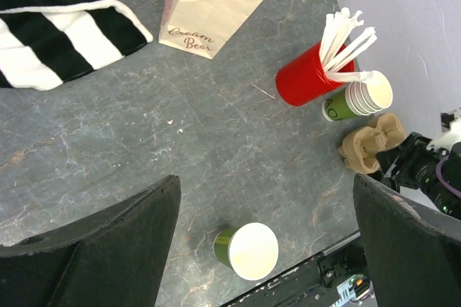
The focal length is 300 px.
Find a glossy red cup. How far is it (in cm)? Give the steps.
Location: (304, 84)
Edges: (294, 59), (316, 98)
Span in pixels = sqrt((316 - 294)^2 + (98 - 59)^2) = 45 px
Physical span: about 9.8 cm
Depth = focal length * physical span / span in pixels = 300 * 9.8 / 45 = 65.3 cm
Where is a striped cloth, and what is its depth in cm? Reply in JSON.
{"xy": [53, 32], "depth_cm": 48.0}
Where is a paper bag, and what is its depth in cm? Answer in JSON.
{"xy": [212, 2], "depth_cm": 47.4}
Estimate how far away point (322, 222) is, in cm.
70.6
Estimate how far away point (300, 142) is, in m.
0.72
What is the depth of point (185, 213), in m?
0.54
